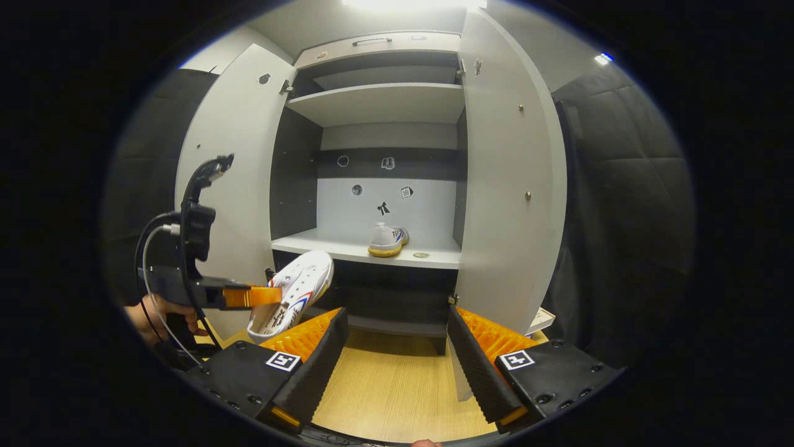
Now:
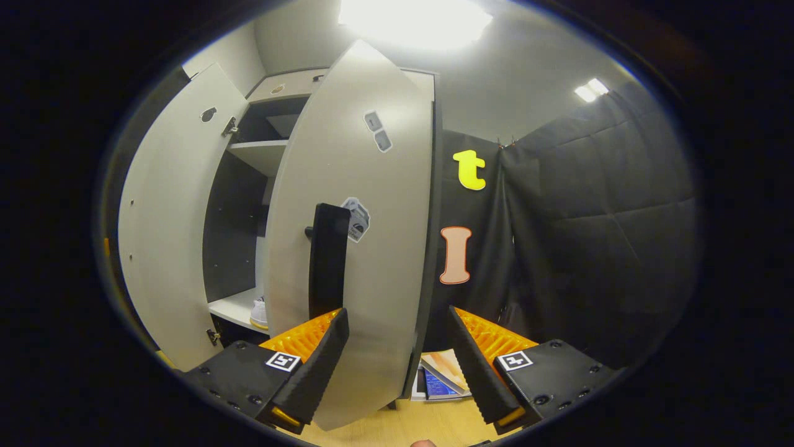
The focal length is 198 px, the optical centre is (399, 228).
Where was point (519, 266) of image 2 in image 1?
[569, 210]
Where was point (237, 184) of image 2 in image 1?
[296, 133]
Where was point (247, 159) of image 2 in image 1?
[304, 112]
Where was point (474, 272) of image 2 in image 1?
hidden
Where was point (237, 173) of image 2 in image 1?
[297, 124]
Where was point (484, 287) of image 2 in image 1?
hidden
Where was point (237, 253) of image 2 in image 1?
[300, 194]
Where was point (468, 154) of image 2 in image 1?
hidden
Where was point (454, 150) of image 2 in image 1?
hidden
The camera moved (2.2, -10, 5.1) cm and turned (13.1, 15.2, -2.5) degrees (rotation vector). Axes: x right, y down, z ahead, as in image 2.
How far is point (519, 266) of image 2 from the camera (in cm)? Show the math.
In image 1: (569, 210)
Lens distortion: too large to triangulate
Depth ≈ 85.1 cm
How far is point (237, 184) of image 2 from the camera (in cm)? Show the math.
In image 1: (296, 133)
Lens distortion: too large to triangulate
Depth ≈ 39.6 cm
